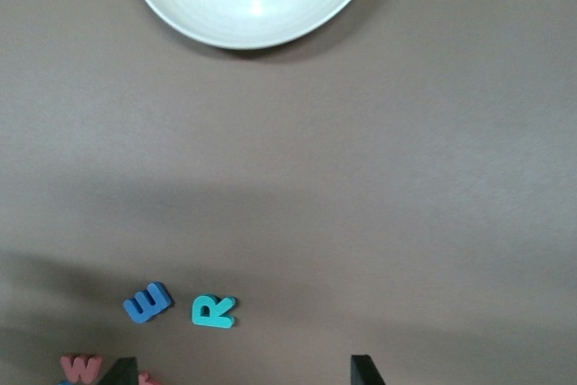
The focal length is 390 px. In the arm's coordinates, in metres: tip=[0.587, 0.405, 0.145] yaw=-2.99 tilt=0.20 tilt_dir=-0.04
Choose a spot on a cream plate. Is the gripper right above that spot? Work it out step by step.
Cream plate: at (234, 15)
Spot straight below the gripper: (291, 282)
Error right in the image: about -0.042 m
Error up in the image: about 0.207 m
Image right, in the arm's axes = (cos(yaw), sin(yaw)) = (cos(-2.99), sin(-2.99)) = (-0.989, -0.151)
Image up, in the arm's axes = (-sin(yaw), cos(yaw)) = (0.151, -0.989)
Move = error right * image right + error up * image up = -0.042 * (-0.989, -0.151) + 0.207 * (0.151, -0.989) = (0.073, -0.198) m
Goal = tip + move = (0.587, 0.405) + (0.073, -0.198) = (0.660, 0.207) m
Distance to move = sqrt(0.073^2 + (-0.198)^2) = 0.211 m
Lined up (within 0.02 m)? 0.211 >= 0.02, so no
